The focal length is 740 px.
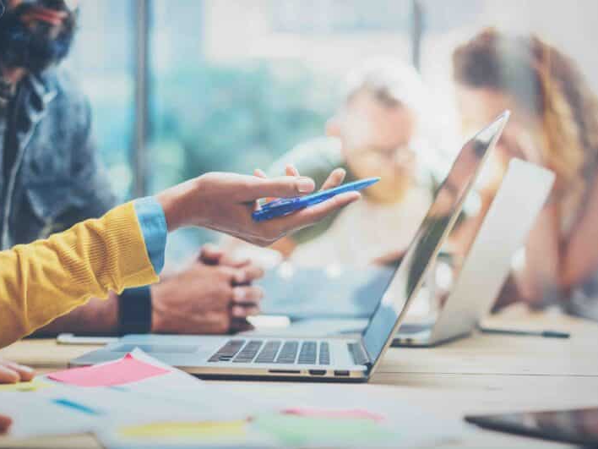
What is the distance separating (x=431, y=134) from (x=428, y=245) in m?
1.87

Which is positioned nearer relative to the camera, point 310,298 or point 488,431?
point 488,431

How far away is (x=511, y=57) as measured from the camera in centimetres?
267

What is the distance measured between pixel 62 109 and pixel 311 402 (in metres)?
1.47

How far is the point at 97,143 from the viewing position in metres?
2.10

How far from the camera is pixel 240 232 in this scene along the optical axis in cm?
102

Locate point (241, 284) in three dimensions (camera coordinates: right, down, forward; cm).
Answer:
(-11, 11, 140)

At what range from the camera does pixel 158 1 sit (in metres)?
3.58

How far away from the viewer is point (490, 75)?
2664mm

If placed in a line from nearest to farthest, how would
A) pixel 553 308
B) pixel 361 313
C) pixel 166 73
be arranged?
pixel 361 313 → pixel 553 308 → pixel 166 73

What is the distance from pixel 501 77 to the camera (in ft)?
8.68

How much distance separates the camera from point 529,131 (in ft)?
8.47

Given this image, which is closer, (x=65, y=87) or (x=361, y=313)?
(x=361, y=313)

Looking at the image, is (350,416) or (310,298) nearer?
(350,416)

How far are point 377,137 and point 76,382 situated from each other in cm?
215

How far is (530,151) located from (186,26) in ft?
6.19

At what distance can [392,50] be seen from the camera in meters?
3.40

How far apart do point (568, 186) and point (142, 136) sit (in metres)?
1.99

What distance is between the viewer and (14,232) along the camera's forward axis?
1.84 metres

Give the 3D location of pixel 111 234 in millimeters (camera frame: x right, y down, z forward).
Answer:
(-235, 13, 925)

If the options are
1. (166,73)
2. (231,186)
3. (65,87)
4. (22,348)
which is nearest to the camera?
(231,186)

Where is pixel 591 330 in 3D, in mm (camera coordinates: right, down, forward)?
(624, 225, 1612)

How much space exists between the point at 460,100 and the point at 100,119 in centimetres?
172
